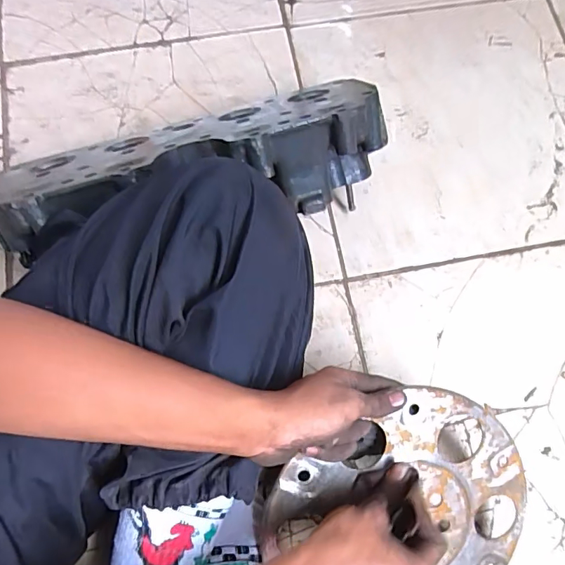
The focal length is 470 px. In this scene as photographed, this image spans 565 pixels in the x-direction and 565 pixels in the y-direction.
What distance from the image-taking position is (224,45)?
0.737 meters

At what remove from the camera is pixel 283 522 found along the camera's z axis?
1.323 ft

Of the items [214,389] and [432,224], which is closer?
[214,389]

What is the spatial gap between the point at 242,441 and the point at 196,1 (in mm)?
678

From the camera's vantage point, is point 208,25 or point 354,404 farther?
point 208,25

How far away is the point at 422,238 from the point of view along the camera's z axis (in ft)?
1.999

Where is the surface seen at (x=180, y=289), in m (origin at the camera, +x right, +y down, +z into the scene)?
(-0.075, 0.007, 0.357)

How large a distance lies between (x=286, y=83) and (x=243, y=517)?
572mm

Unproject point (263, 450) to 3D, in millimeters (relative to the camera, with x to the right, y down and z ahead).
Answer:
(-14, 130, 353)

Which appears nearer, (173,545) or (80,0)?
(173,545)

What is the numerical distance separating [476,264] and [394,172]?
163 millimetres

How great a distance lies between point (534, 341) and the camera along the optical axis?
553 millimetres

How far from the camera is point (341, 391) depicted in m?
0.368

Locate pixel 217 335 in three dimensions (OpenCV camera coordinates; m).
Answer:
(-0.049, 0.042, 0.358)

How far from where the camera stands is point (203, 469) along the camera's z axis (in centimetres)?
37.1

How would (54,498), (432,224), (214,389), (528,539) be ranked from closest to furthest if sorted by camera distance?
(214,389) < (54,498) < (528,539) < (432,224)

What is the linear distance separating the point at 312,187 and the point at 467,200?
23.7 cm

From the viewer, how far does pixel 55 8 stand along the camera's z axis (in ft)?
2.453

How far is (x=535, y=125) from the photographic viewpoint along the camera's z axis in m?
0.655

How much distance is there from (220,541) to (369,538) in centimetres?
14.6

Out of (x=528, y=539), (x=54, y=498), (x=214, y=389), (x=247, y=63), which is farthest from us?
(x=247, y=63)

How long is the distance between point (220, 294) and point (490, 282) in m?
0.382

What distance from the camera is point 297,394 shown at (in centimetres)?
35.9
